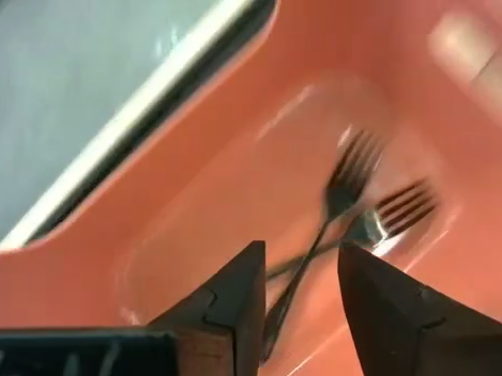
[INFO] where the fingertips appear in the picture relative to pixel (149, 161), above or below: Below.
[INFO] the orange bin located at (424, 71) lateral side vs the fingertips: Right.
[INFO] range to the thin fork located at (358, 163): 244 millimeters.
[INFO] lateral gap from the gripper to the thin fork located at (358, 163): Right by 50 millimeters.
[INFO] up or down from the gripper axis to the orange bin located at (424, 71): Up.
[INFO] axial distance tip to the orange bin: 164 millimeters.
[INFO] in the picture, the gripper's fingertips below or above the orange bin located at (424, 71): Below.
